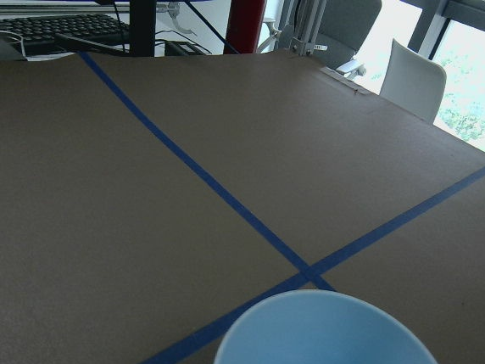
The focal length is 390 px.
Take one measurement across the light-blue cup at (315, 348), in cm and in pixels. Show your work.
Actual span ≈ 7.4 cm
Endpoints: (220, 348), (426, 348)
Span in the image = 426 − 220 = 206 px
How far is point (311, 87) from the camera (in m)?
0.59
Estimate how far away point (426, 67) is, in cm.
128.7
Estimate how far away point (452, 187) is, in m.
0.44
